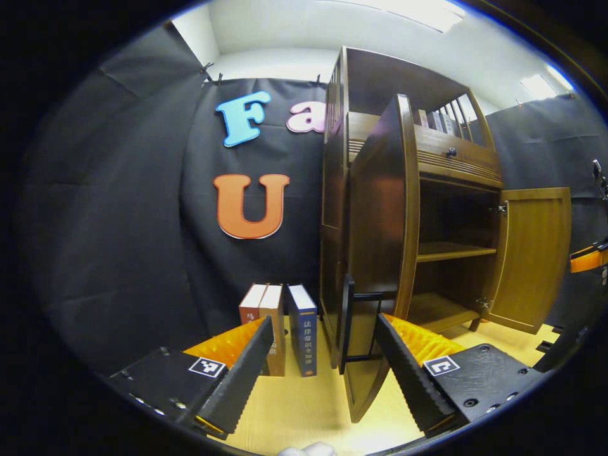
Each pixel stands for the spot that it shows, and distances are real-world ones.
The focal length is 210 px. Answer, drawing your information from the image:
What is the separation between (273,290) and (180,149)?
688mm

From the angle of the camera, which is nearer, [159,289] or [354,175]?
[354,175]

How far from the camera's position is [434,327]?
456 millimetres

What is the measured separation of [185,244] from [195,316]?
33.5 cm

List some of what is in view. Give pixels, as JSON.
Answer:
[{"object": "wooden floor", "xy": [306, 411]}, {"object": "dark bar handle", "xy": [347, 322]}]

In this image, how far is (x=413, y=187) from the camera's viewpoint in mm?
136

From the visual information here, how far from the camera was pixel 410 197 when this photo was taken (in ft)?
0.449

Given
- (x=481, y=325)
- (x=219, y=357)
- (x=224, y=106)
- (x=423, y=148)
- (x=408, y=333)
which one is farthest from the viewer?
(x=224, y=106)

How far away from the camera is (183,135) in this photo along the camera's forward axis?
63.7 cm

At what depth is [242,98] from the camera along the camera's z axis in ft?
2.456

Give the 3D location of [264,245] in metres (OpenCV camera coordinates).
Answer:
(-0.160, 0.078, 0.801)

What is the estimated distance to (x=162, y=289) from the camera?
0.544 metres

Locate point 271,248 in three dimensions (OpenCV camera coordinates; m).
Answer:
(-0.132, 0.093, 0.804)

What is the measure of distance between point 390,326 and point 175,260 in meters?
0.744

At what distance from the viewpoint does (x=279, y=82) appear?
780 mm

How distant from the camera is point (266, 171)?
31.31 inches

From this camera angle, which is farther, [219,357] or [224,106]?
[224,106]

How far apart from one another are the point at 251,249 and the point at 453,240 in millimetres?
818
